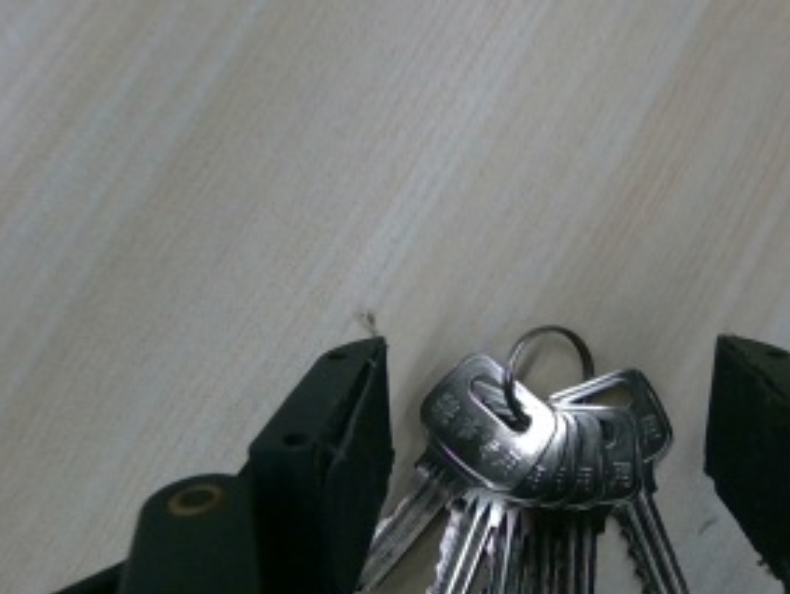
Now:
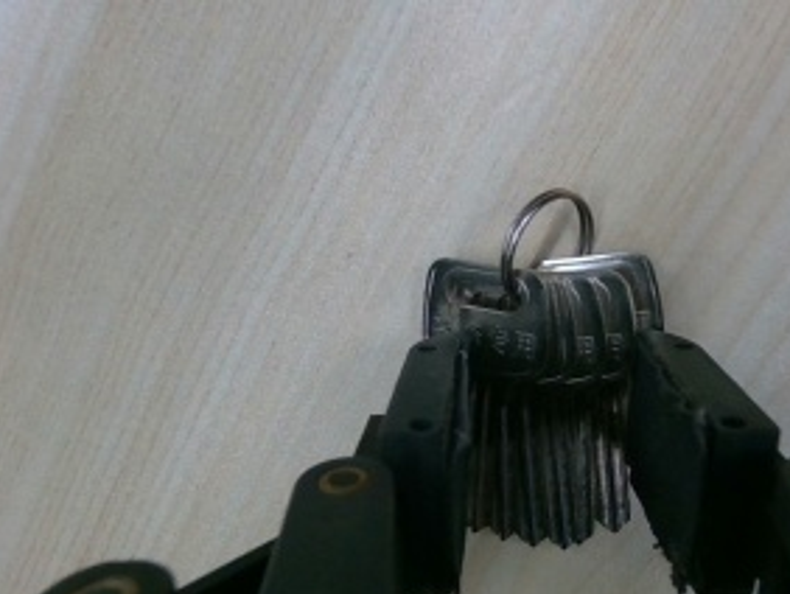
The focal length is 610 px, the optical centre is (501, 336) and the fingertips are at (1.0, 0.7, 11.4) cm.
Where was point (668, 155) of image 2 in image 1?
[661, 309]
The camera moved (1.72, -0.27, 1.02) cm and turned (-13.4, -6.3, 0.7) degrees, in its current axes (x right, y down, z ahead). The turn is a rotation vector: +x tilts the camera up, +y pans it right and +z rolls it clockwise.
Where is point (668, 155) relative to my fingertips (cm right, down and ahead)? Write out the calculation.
In image 1: (661, 309)
Lens distortion: small
Corrected for the turn = (661, 309) rotated by (13.4, 6.3, -0.7) degrees = (742, 155)
Parallax in x = 742 − 668 = 74 px
Pixels from centre = 742 − 501 = 241 px
Depth = (focal length × move right − pixels from centre × move ahead) ÷ parallax = (610 × 1.72 − 241 × 1.02) ÷ 74 = (1049.2 − 245.82) ÷ 74 = 803.38 ÷ 74 = 10.9 cm
Right of the camera = (x − centre x) × depth ÷ focal length = (668 − 501) × 10.9 ÷ 610 = 3.0 cm
Down from the camera = (y − centre y) × depth ÷ focal length = (155 − 336) × 10.9 ÷ 610 = -3.2 cm
From the fingertips = (right, down, depth) − fingertips = (3.0, -3.2, 10.9) − (1.0, 0.7, 11.4) = (2.0, -3.9, -0.5) cm
Between the fingers? no
